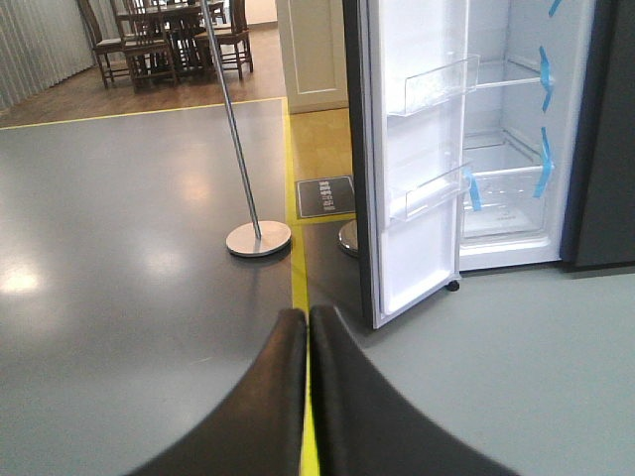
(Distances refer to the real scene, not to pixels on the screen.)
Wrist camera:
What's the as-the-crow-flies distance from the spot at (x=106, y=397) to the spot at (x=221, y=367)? approx. 315 millimetres
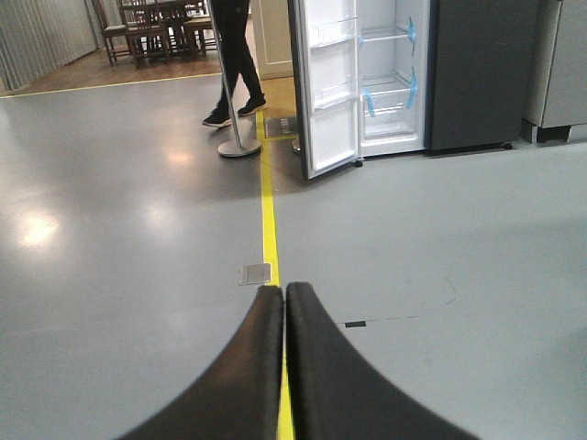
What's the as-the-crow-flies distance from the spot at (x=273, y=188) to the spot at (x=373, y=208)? approx. 543 millimetres
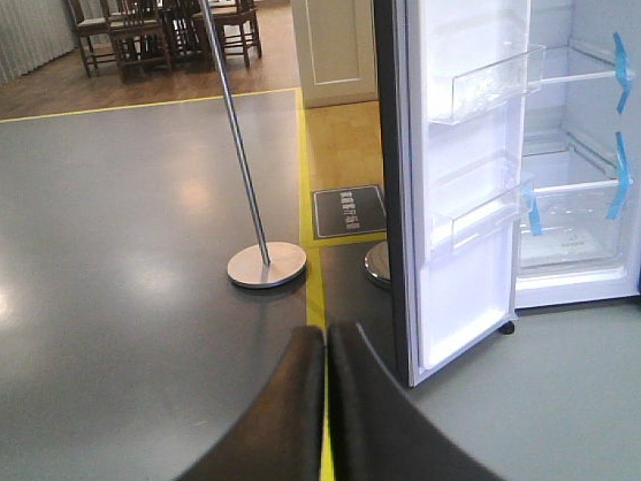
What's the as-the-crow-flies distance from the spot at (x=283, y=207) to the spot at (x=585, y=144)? approx. 1167 millimetres
